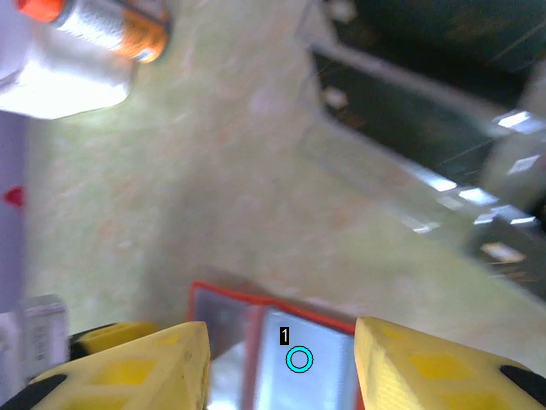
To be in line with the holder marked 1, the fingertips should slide 1.5 centimetres right.
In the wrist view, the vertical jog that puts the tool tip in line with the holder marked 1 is 11.3 centimetres down.
